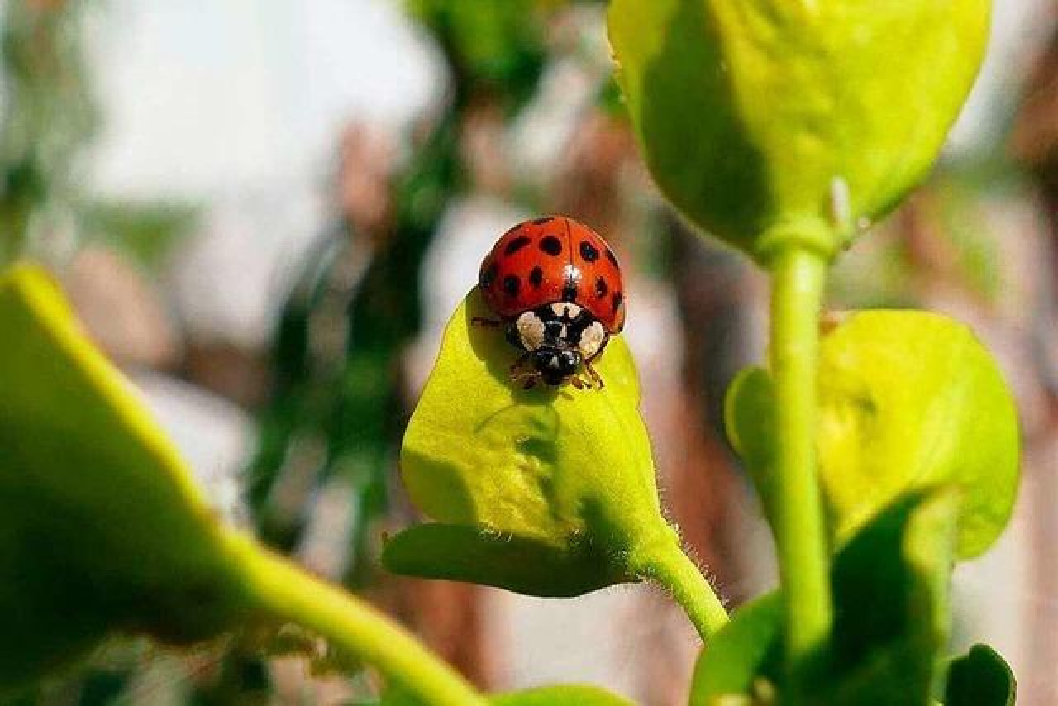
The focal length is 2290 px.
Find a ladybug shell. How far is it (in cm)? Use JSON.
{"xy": [554, 271], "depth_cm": 9.7}
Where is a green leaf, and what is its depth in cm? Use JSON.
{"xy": [528, 472], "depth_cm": 8.1}
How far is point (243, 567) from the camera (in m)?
0.07
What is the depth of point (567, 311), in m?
0.10
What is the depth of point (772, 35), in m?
0.07
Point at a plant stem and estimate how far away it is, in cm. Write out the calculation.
Pixel: (799, 448)
Opposite edges: (792, 247), (802, 657)
Span in the image = sqrt((802 - 792)**2 + (657 - 247)**2) = 410 px
Actual span ~ 1.3 cm
Depth = focal length * actual span / span in the image = 2290 * 1.3 / 410 = 7.3 cm
